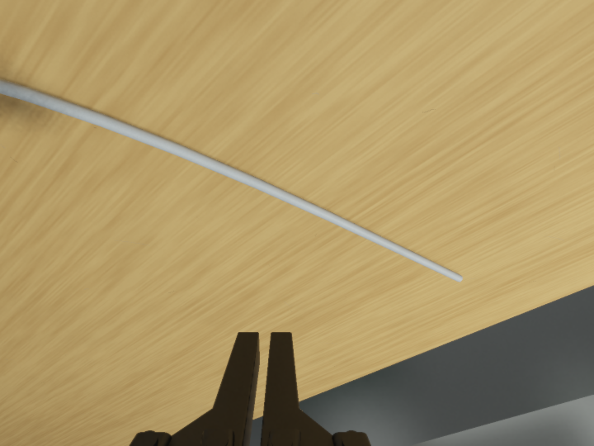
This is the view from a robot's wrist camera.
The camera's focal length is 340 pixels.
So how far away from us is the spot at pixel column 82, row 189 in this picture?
21.5 centimeters

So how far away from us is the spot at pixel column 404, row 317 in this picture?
36.7 centimeters

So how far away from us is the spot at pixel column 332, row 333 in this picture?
37.7 centimeters

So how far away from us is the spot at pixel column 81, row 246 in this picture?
25.0 centimeters

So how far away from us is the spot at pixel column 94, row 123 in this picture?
17.9 centimeters

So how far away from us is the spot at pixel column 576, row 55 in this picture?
18.4 centimeters

